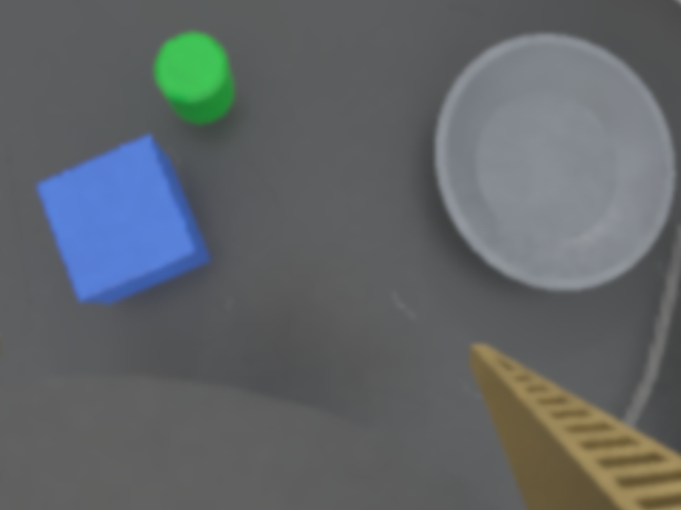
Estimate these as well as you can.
Q1. the depth at the block at (123, 223)?
A1. approx. 18.2 cm

Q2. How far back from the lens is the bowl at (554, 160)?
A2. approx. 22.1 cm

Q3. Point (522, 143) closer than point (81, 232)? Return a boolean.
A3. false

Q4. Kindly provide the distance between the bowl at (554, 160) and the cylinder at (195, 78).
A4. approx. 11.2 cm

Q5. In this photo, does the cylinder at (195, 78) lie less than 40 cm from the point the shot was taken from? Return a boolean.
A5. true

Q6. Tell me the distance between the camera and point (391, 149).
A6. approx. 22.3 cm

